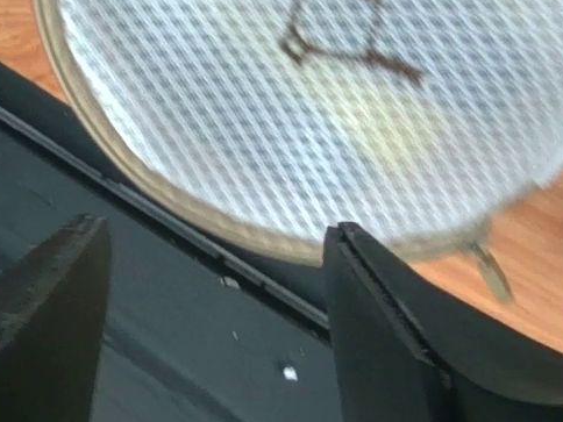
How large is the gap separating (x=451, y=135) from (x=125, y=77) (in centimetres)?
8.9

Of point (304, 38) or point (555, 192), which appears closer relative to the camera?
point (304, 38)

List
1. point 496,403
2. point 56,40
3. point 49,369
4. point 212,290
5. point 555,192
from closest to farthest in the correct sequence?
point 496,403 < point 49,369 < point 56,40 < point 555,192 < point 212,290

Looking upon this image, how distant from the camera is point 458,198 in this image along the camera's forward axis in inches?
8.32

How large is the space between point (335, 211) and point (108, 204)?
5.80 inches

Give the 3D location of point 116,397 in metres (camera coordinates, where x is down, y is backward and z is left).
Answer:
(0.085, -0.346, 0.076)

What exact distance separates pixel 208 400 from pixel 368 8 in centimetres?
19.9

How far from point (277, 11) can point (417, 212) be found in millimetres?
68

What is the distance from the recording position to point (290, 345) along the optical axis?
311 mm

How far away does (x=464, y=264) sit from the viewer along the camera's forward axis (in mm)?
280

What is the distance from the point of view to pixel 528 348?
8.9 centimetres

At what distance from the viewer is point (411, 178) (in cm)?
20.9

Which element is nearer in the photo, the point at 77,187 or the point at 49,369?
the point at 49,369

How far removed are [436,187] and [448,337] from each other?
4.90 inches

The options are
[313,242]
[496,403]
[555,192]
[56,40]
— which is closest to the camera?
[496,403]

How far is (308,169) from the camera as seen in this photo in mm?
209

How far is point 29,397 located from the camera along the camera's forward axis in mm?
92

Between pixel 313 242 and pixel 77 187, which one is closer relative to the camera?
pixel 313 242

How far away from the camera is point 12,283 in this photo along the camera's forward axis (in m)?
0.106

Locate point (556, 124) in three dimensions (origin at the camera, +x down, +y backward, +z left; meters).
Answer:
(-0.023, -0.203, -0.072)

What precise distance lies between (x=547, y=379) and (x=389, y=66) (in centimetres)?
13.4

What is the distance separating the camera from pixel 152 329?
0.333 m

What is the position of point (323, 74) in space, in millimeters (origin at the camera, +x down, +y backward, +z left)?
(-36, -198, -11)
